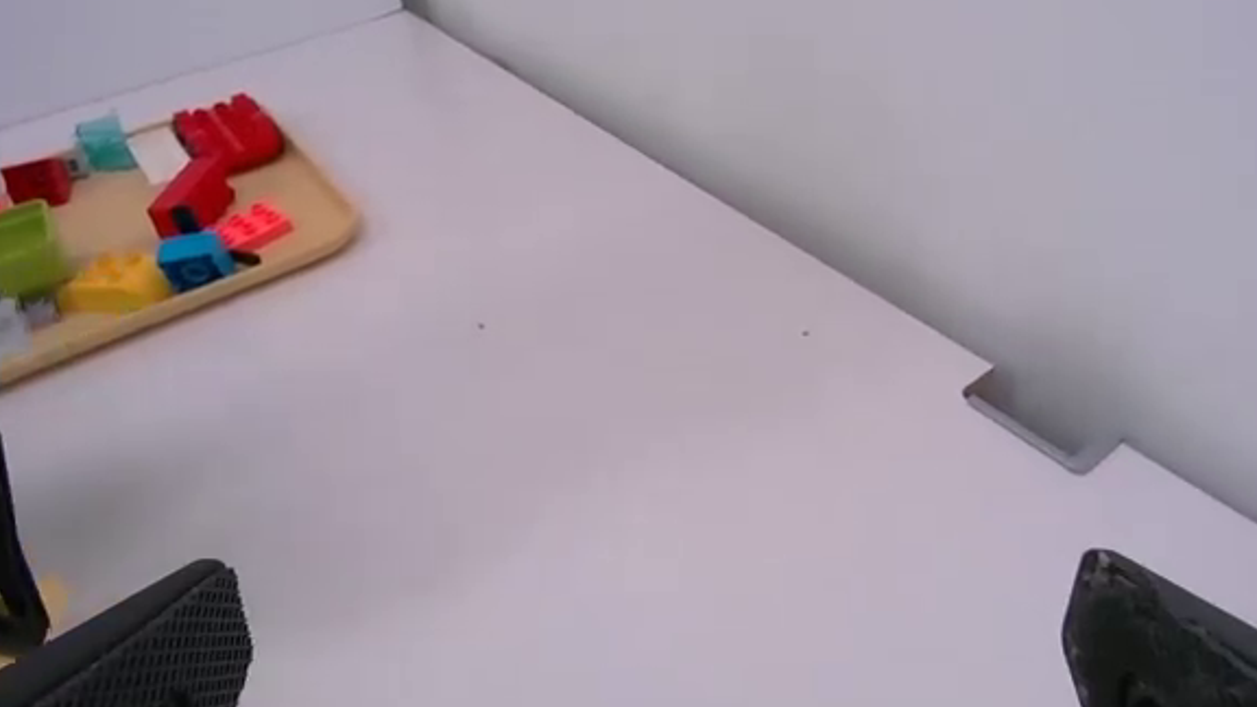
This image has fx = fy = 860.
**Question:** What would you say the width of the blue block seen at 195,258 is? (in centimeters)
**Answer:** around 3.6 cm

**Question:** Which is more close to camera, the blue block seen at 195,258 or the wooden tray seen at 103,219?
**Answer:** the blue block

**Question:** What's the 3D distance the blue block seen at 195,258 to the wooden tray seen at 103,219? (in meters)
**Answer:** around 0.154 m

